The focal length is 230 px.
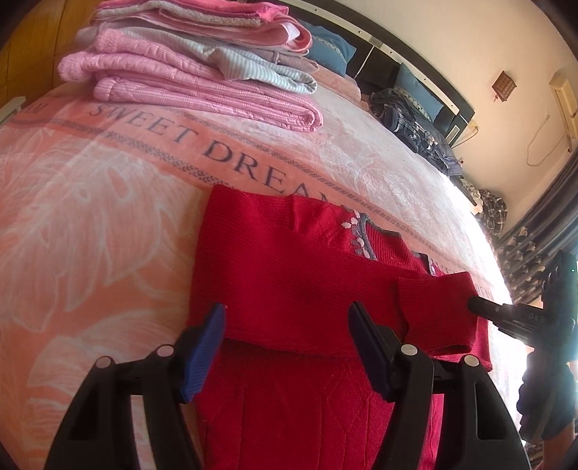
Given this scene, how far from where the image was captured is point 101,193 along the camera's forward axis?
0.155 m

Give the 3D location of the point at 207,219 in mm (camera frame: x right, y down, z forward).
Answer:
(-70, -14, 189)

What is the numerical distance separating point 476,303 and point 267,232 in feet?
0.814

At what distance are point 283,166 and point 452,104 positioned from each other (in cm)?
179.5

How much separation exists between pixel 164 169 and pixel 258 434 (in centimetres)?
24.6

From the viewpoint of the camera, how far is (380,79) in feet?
3.881

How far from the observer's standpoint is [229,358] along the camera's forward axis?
0.431 feet

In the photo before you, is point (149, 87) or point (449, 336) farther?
point (149, 87)

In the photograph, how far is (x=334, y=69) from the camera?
0.968 m

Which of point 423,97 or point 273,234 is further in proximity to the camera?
point 423,97

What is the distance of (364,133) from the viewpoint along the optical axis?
667 millimetres

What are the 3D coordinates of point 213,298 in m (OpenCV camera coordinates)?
(-0.052, 0.044, 0.149)

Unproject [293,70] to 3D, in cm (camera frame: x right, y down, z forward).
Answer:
(0.8, -27.5, 31.2)

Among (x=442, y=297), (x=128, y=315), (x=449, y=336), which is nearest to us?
(x=128, y=315)

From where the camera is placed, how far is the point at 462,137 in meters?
1.370

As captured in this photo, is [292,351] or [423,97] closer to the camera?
[292,351]

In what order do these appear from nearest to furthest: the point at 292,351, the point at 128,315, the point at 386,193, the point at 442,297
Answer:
the point at 128,315
the point at 292,351
the point at 442,297
the point at 386,193

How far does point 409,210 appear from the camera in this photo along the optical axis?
44.2 centimetres

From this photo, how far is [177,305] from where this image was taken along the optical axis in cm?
14.2

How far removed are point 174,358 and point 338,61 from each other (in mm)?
1397

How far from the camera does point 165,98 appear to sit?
26.3cm

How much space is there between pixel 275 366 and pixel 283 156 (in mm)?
274

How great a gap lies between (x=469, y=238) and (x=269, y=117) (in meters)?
0.744
